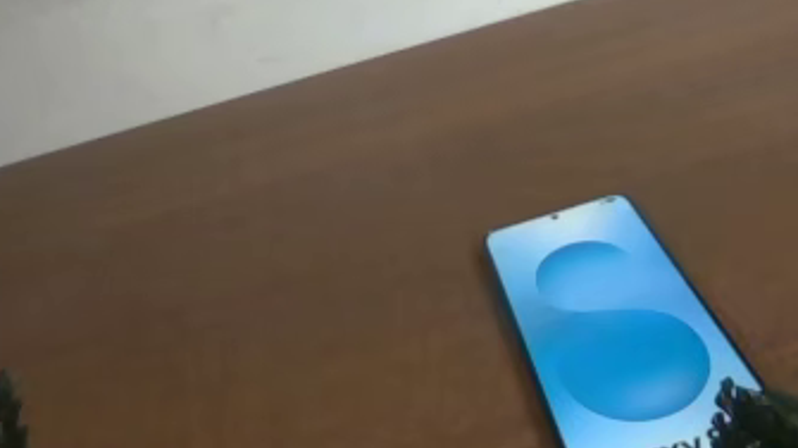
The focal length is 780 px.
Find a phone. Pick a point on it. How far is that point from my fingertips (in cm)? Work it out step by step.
Where the fingertips would meet: pixel (376, 423), depth: about 9.5 cm
Phone: pixel (634, 353), depth: about 29.9 cm
Forward = object depth - fingertip depth = 29.9 - 9.5 = 20.4 cm
Right of the fingertips: about 9.8 cm
Down from the fingertips: about 4.6 cm
Straight-line distance = sqrt(forward^2 + right^2 + down^2) = sqrt(20.4^2 + 9.8^2 + 4.6^2) = 23.1 cm
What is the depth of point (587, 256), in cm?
35.2
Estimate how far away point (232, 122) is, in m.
0.59
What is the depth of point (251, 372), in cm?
35.6
